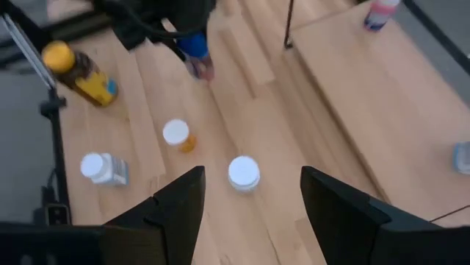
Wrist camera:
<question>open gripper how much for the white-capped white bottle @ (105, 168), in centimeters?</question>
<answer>about 5.2 cm</answer>
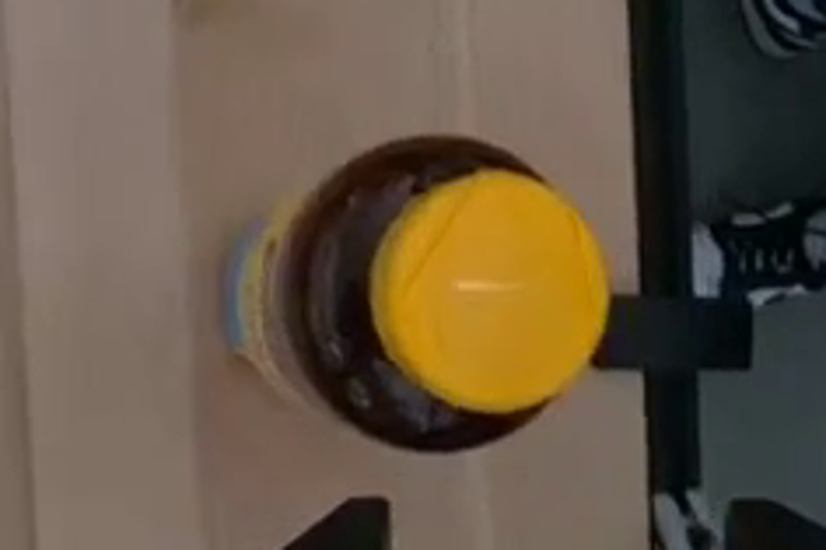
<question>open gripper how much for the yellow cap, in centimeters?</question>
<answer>about 4.8 cm</answer>
